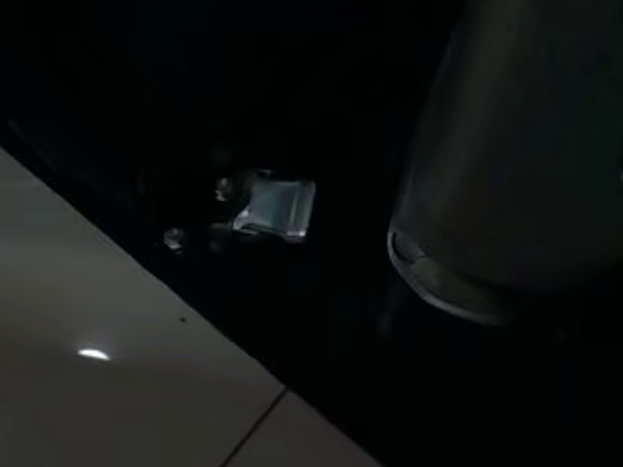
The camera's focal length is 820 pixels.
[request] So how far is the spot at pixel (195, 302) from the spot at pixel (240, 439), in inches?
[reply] 3.9 inches.
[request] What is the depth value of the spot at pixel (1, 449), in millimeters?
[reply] 547 millimeters.
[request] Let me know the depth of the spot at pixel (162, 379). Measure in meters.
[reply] 0.553 meters.
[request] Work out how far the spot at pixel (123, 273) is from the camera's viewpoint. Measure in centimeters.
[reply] 57.0 centimeters.
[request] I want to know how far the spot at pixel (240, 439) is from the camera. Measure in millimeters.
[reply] 543 millimeters.
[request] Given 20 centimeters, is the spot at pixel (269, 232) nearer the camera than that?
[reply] No.
